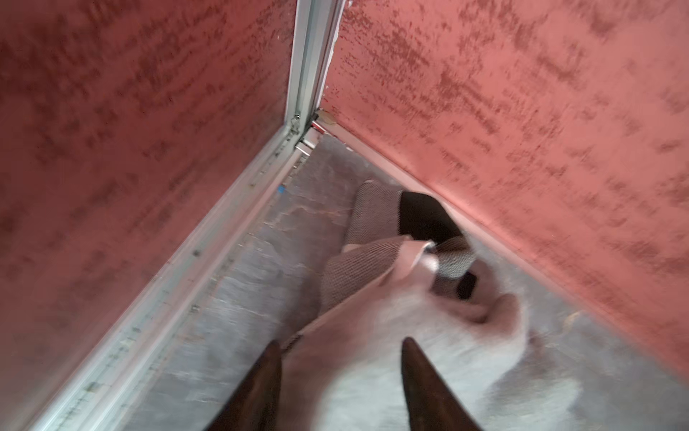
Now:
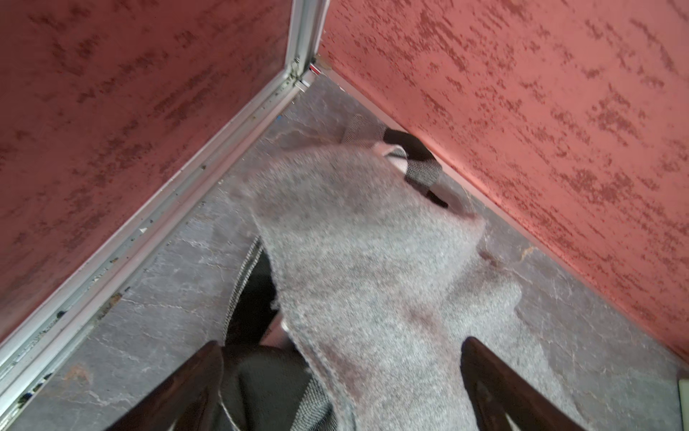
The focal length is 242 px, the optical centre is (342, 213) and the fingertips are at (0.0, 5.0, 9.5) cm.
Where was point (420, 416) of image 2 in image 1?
out of view
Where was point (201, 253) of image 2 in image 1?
[191, 387]
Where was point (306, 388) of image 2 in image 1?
out of view
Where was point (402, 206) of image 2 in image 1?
[454, 356]
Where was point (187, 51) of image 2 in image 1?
[165, 160]
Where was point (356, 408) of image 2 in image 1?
out of view
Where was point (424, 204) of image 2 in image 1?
[476, 343]
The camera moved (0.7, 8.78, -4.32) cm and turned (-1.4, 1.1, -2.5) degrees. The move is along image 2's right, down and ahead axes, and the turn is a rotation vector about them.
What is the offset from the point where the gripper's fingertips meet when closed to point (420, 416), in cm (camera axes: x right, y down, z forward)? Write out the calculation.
Match in image 1: out of view, so can't triangulate
Depth by eye: about 22.6 cm
Right of the camera: about 7.3 cm
Down from the camera: about 17.7 cm
Offset = (right, down, depth) - fingertips = (7.3, 17.7, 22.6) - (0.0, 5.0, 9.5) = (7.3, 12.7, 13.1) cm
Between the fingers? no
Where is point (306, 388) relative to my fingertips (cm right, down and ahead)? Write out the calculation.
Match in image 1: out of view, so can't triangulate
Depth by eye: about 18.7 cm
Right of the camera: about -2.7 cm
Down from the camera: about 12.7 cm
Offset = (right, down, depth) - fingertips = (-2.7, 12.7, 18.7) - (0.0, 5.0, 9.5) = (-2.7, 7.7, 9.2) cm
Between the fingers? no
